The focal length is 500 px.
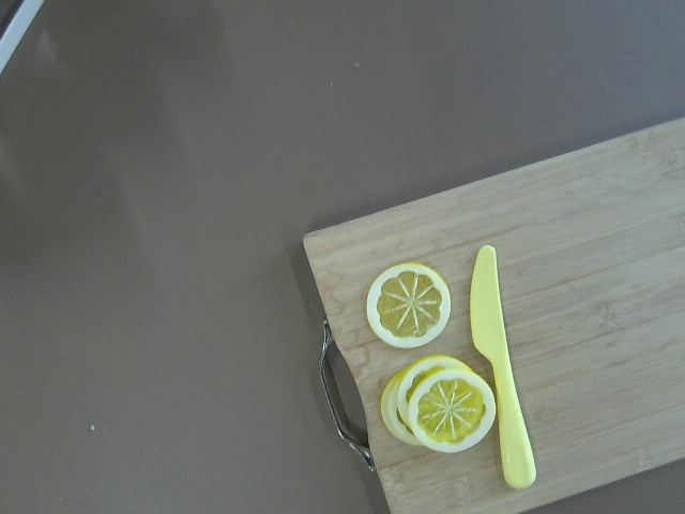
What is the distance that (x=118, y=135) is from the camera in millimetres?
348

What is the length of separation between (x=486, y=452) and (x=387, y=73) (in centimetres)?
27.8

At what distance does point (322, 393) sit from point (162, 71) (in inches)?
10.04

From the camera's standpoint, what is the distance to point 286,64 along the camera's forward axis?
1.151 feet

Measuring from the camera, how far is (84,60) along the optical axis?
346mm

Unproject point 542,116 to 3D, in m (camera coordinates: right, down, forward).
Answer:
(0.143, -0.104, 0.359)

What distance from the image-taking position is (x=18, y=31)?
33.9 centimetres

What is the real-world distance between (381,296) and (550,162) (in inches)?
5.93

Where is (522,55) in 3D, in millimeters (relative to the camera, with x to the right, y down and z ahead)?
(129, -147, 356)

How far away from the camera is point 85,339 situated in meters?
0.353

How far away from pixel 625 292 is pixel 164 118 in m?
0.348

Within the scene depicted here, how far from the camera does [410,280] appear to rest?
34.3 cm

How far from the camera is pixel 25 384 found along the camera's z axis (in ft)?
1.158

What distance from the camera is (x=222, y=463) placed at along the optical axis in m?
0.360

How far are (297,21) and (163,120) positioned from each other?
0.117 metres

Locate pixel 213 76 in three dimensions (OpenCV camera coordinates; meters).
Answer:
(-0.091, -0.129, 0.349)

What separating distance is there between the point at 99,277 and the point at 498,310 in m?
0.281

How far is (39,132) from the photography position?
34.6 cm
